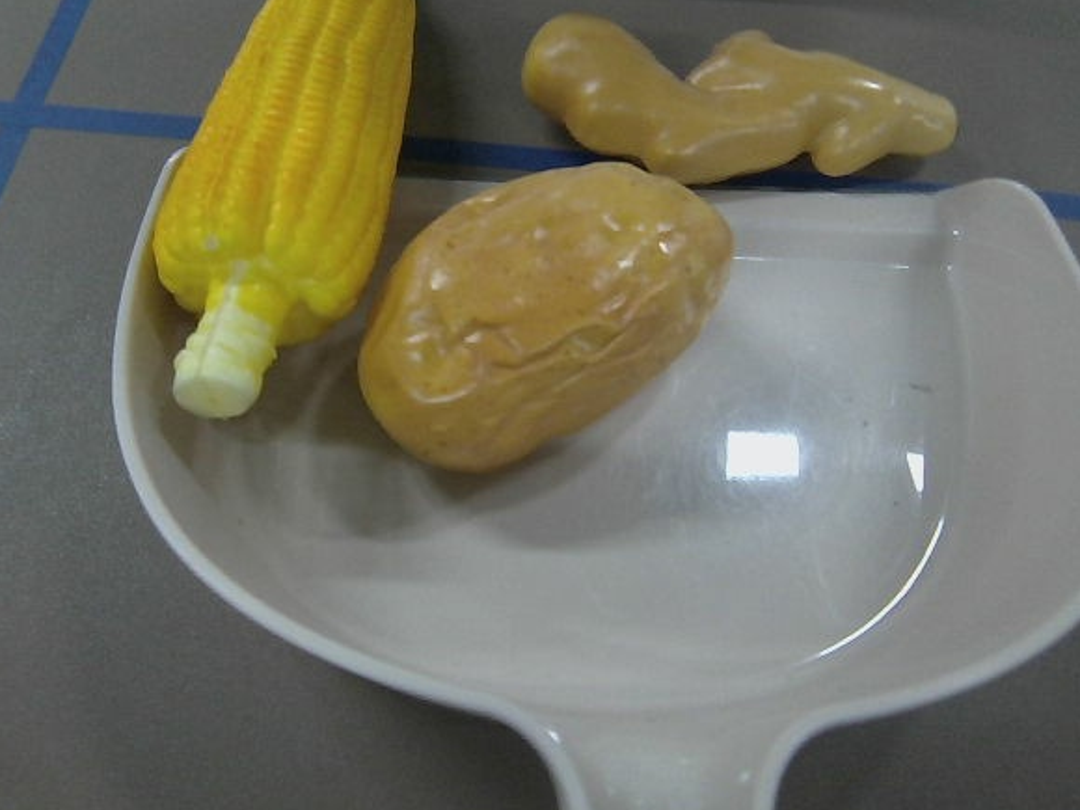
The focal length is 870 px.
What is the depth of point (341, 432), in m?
0.229
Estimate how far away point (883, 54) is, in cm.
30.2
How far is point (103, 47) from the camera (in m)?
0.297
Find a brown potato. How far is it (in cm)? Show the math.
Location: (555, 291)
Edge pixels: (375, 413), (697, 198)
Apparent size = √((697 − 375)² + (413 − 198)²) = 387 px
Actual size ≈ 9.1 cm
Distance from the camera = focal length × actual size / apparent size = 870 × 9.1 / 387 = 20.5 cm
